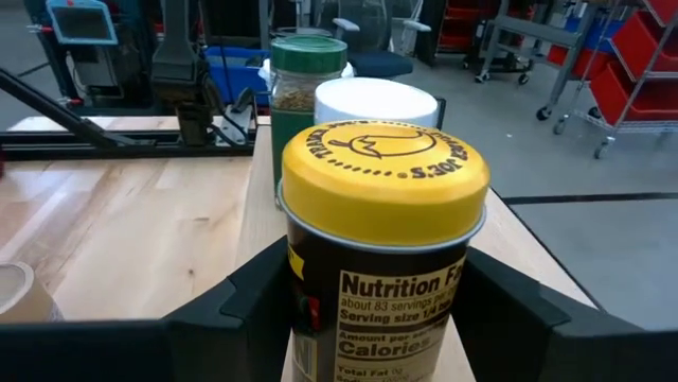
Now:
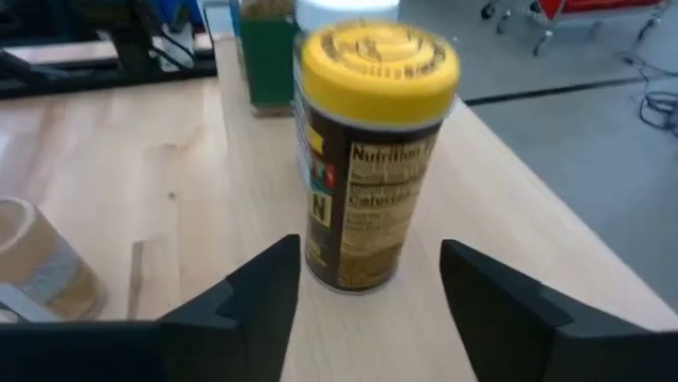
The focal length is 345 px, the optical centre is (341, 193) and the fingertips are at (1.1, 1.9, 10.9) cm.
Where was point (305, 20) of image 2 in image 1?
[321, 118]
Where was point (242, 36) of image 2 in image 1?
[271, 126]
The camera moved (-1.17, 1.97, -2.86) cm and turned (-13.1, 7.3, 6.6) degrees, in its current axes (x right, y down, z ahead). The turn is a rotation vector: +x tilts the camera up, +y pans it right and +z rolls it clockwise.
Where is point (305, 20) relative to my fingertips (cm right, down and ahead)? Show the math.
Match in image 1: (321, 118)
Lens distortion: small
Corrected for the turn = (321, 118) rotated by (13.1, -7.3, -6.6) degrees = (258, 33)
Parallax in x = 258 - 305 = -47 px
Pixels from centre = 258 - 341 = -83 px
Depth = (focal length * move right - pixels from centre * move ahead) / parallax = (345 * (-1.17) - (-83) * (-2.86)) / (-47) = (-403.65 - 237.38) / (-47) = -641.03 / (-47) = 13.6 cm
Right of the camera = (x - centre x) * depth / focal length = (305 - 341) * 13.6 / 345 = -1.4 cm
Down from the camera = (y - centre y) * depth / focal length = (20 - 193) * 13.6 / 345 = -6.8 cm
From the fingertips = (right, down, depth) - fingertips = (-1.4, -6.8, 13.6) - (1.1, 1.9, 10.9) = (-2.5, -8.7, 2.7) cm
Would closing now pinch that exact spot? no
